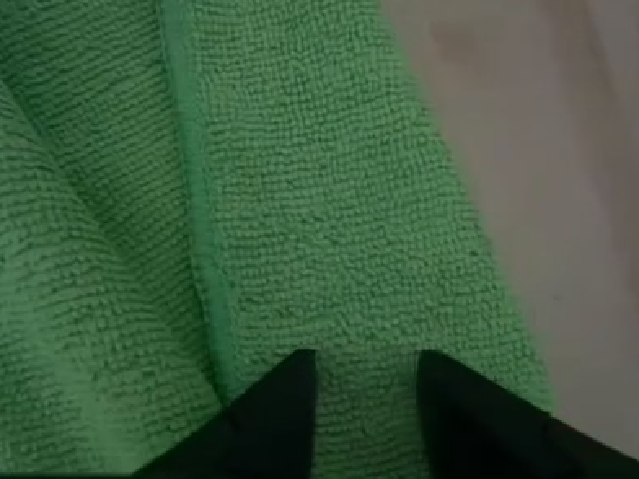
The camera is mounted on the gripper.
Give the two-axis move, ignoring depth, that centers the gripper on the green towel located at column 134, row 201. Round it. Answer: left: 2 in, up: 1 in
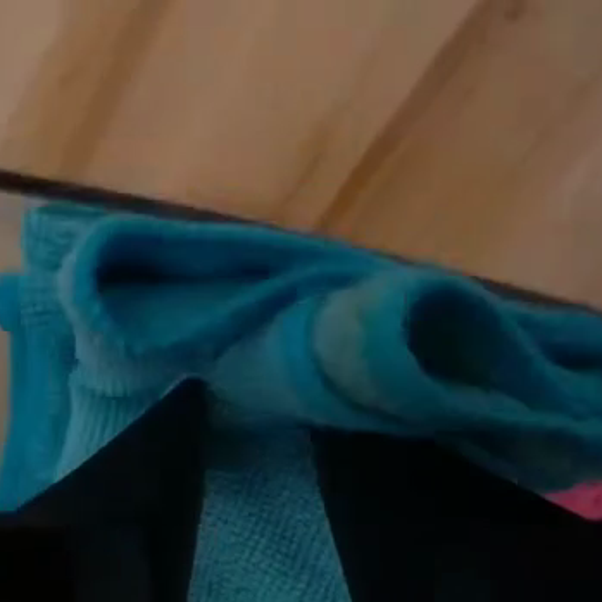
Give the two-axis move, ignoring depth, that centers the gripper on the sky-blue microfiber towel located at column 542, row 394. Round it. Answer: right: 2 in, up: 0 in
